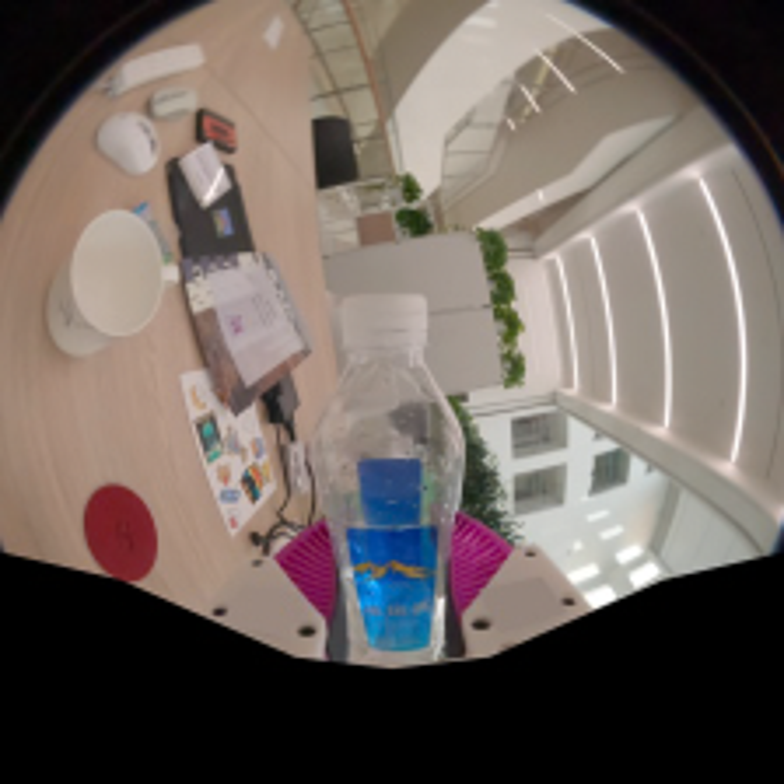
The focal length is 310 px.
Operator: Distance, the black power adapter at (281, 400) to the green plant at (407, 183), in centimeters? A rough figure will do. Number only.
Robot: 313
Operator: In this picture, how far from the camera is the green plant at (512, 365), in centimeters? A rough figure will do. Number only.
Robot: 297
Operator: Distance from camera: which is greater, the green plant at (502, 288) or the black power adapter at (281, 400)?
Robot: green plant
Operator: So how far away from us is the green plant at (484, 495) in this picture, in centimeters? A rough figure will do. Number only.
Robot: 391
